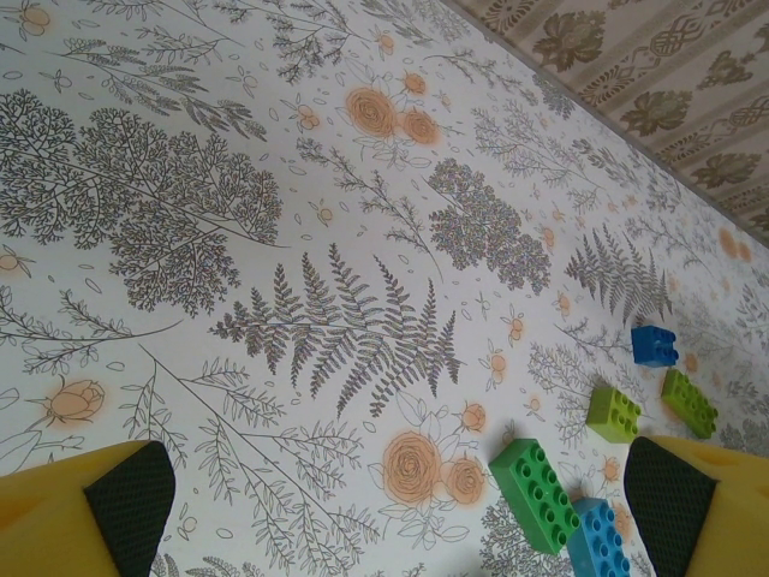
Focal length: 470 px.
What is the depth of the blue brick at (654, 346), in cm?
40.1
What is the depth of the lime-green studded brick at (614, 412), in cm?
36.4
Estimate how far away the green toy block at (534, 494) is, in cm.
28.4
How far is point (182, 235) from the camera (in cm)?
24.2
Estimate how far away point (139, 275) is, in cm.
22.7
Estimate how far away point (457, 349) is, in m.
0.314
